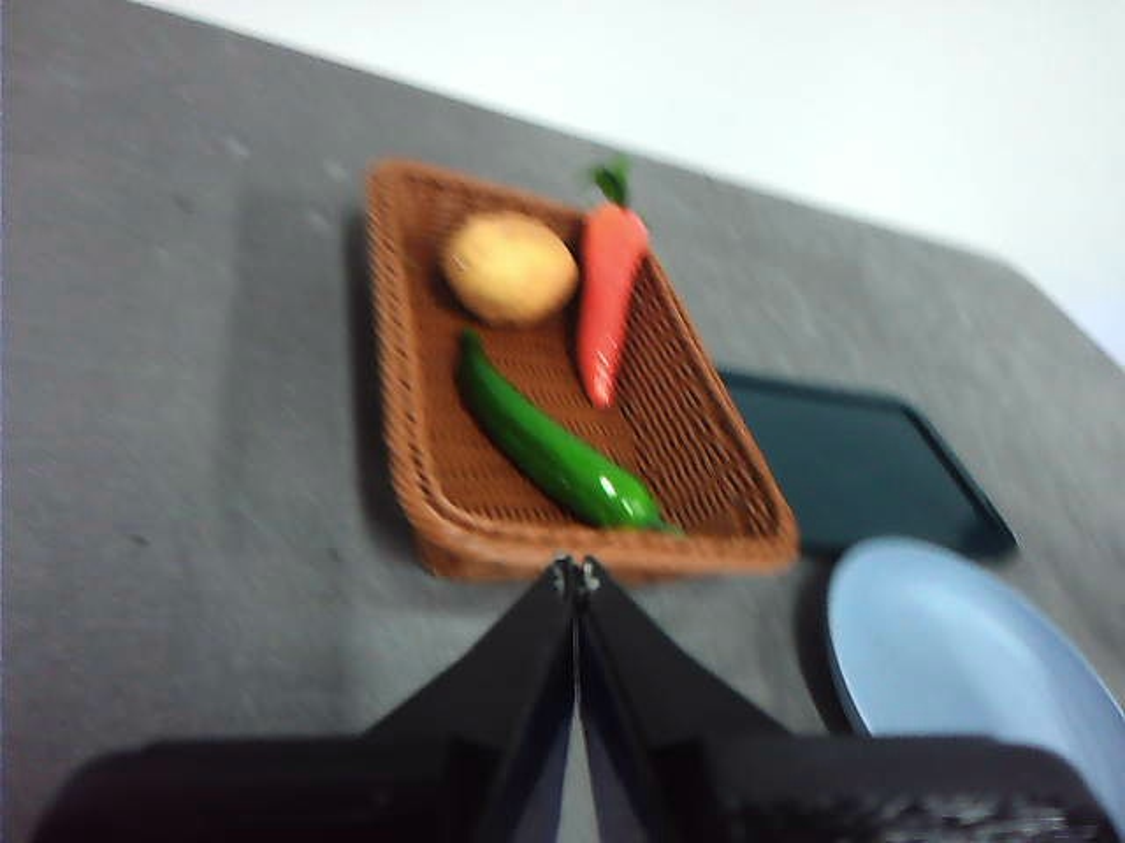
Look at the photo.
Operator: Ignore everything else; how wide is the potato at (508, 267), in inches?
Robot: 2.6 in or so.
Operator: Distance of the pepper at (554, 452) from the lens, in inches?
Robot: Depth: 15.0 in.
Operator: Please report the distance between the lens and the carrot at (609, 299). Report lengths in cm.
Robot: Its depth is about 48.0 cm.
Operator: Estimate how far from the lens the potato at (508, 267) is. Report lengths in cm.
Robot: Looks like 44.1 cm.
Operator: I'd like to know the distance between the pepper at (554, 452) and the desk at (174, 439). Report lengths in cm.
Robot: 16.5 cm or so.
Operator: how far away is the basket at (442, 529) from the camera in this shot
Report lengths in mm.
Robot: 289 mm or so.
